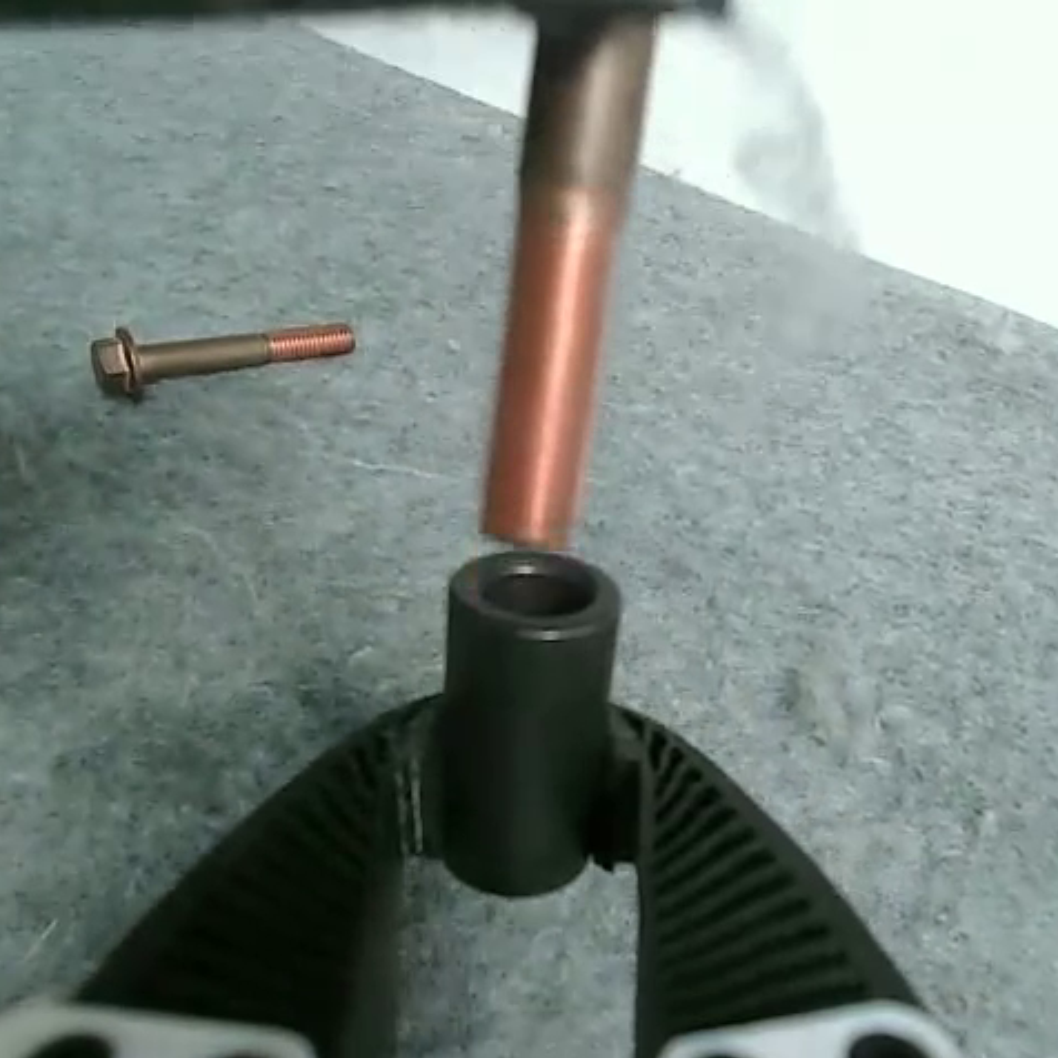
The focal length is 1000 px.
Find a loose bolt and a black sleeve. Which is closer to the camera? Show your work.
Loose bolt: pixel (214, 350), depth ≈ 28.9 cm
Black sleeve: pixel (530, 665), depth ≈ 9.6 cm
Depths: 9.6 < 28.9
Answer: black sleeve
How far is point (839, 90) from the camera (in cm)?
40.0
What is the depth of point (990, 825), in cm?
23.0
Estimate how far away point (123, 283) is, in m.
0.320
